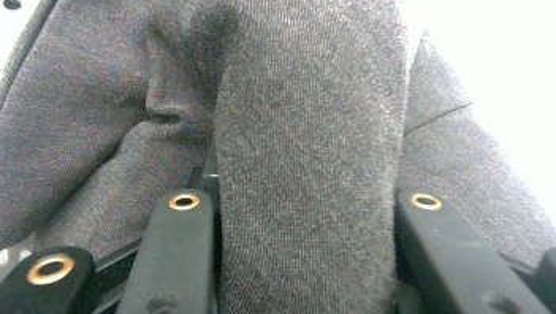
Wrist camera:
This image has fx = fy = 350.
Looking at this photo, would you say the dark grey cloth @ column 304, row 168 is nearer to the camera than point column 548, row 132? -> yes
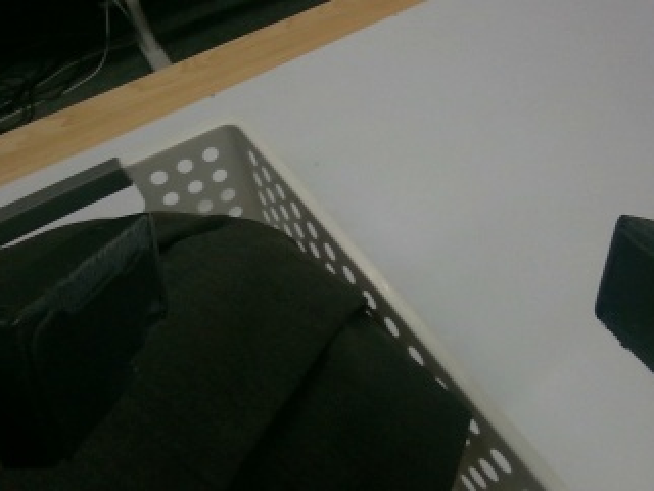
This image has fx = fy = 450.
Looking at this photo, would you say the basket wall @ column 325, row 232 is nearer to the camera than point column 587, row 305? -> yes
